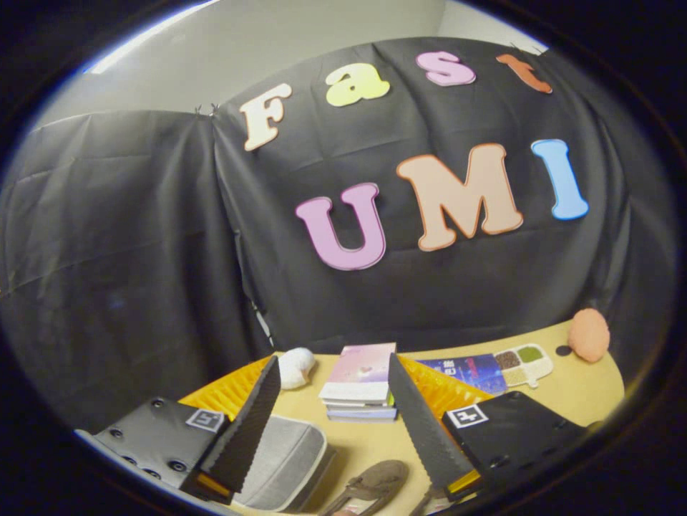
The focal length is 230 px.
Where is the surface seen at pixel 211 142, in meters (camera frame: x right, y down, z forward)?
(-0.678, -0.698, 0.935)

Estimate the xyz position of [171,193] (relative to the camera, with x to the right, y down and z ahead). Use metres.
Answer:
(-0.710, -0.315, 0.747)

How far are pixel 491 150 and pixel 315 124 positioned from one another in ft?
2.09

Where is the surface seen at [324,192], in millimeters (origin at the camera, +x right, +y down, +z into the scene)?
(-68, -275, 825)

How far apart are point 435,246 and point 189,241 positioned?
93.6 centimetres

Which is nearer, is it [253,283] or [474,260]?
[474,260]

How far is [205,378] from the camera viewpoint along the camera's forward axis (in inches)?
28.67

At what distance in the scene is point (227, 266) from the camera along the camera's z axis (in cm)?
94.3

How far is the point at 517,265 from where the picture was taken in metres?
0.63

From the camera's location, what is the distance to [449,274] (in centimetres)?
73.5

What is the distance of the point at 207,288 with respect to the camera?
34.04 inches

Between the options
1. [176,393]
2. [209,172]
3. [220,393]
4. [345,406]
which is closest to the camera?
[220,393]

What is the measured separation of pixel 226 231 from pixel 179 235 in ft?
0.76

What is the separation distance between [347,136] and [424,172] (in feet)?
1.02

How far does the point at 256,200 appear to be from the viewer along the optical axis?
940 mm

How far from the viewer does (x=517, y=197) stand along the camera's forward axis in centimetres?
58.0

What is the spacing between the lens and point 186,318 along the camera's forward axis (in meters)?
0.74

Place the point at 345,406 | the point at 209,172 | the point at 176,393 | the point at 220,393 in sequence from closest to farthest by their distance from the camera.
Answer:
the point at 220,393, the point at 345,406, the point at 176,393, the point at 209,172

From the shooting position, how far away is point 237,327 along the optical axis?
3.079 ft

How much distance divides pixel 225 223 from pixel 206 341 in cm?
59.9

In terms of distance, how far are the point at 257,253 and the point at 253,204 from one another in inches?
9.85

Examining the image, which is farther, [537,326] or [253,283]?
[253,283]
